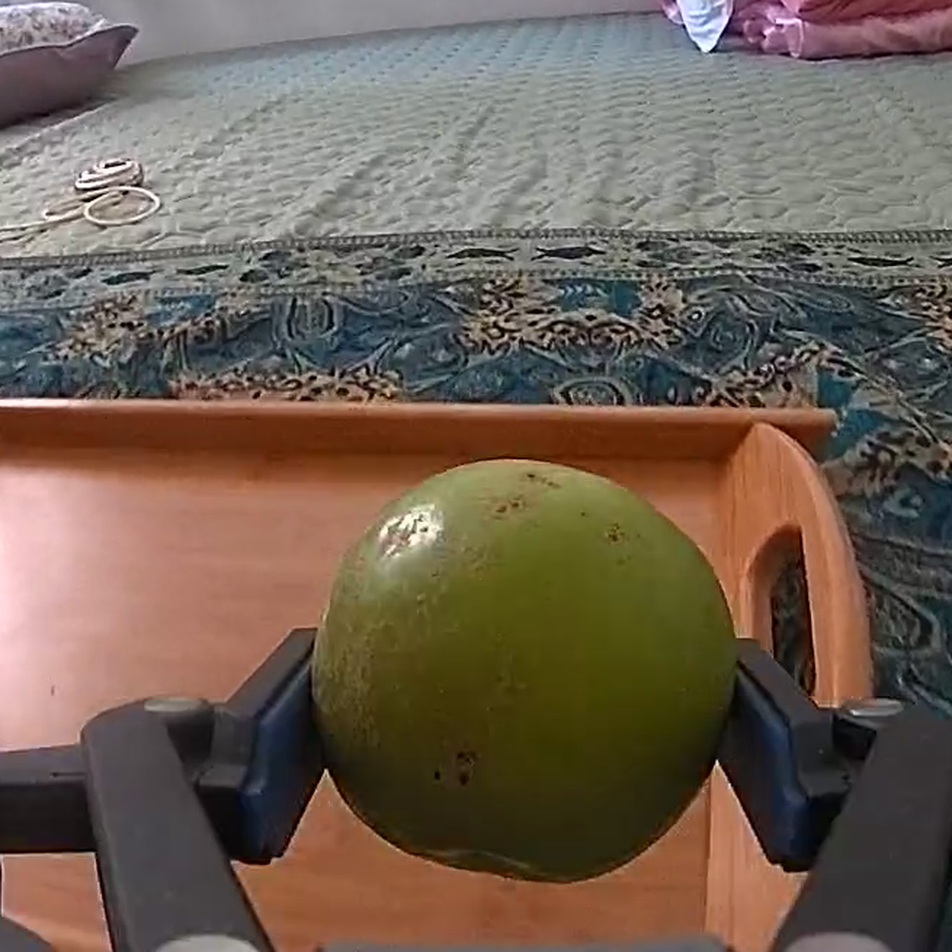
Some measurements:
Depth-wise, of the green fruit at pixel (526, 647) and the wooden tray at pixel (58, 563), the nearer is the green fruit.
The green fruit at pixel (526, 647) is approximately 45 mm in width.
